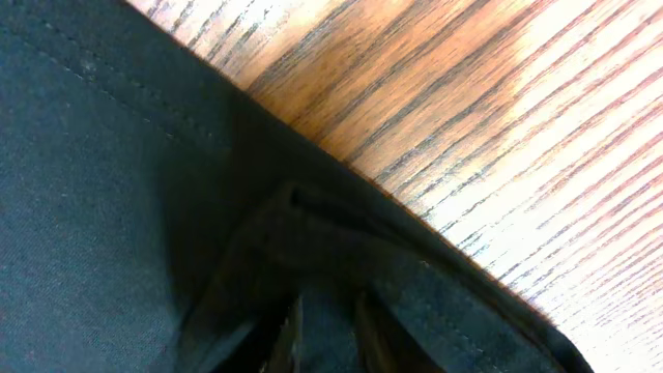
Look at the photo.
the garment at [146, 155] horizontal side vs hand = left
